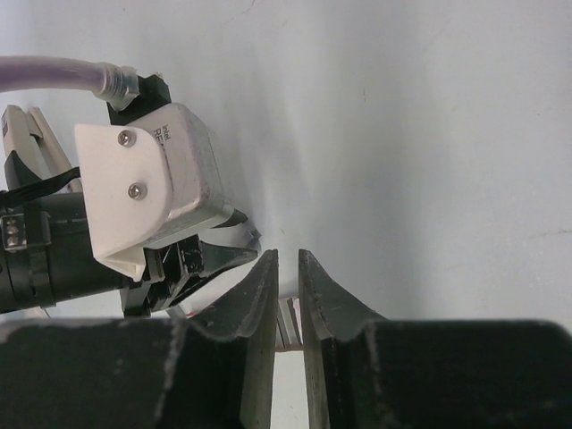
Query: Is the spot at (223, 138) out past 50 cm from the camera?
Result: No.
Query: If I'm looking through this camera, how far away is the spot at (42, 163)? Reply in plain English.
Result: About 39.7 cm from the camera.
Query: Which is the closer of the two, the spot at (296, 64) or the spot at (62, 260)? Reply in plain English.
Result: That would be the spot at (62, 260).
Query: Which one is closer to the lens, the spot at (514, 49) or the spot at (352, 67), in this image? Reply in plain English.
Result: That would be the spot at (514, 49).
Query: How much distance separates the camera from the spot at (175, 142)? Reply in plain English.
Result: About 12.2 cm from the camera.
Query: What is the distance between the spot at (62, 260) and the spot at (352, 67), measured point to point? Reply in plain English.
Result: Roughly 21.5 cm.
